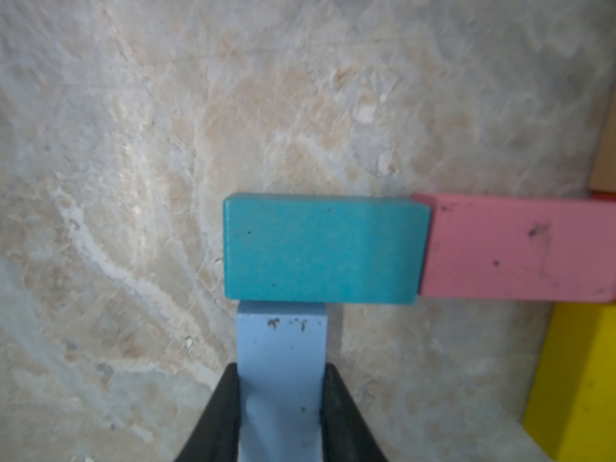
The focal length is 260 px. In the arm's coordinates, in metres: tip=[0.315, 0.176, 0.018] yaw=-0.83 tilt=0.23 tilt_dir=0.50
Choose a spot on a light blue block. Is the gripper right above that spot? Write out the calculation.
Light blue block: pixel (282, 347)
Spot straight below the gripper: (285, 378)
Gap right in the picture ≈ -0.002 m
Gap up in the picture ≈ 0.019 m
Picture right, in the arm's axes = (cos(yaw), sin(yaw)) = (cos(-0.83), sin(-0.83)) = (0.675, -0.738)
Picture up, in the arm's axes = (-sin(yaw), cos(yaw)) = (0.738, 0.675)
Move = gap right × picture right + gap up × picture up = -0.002 × (0.675, -0.738) + 0.019 × (0.738, 0.675) = (0.013, 0.014) m
Goal = tip + move = (0.315, 0.176) + (0.013, 0.014) = (0.328, 0.190) m
Distance to move = √(0.013² + 0.014²) = 0.019 m
Lined up (within 0.02 m)? 0.019 < 0.02, so yes
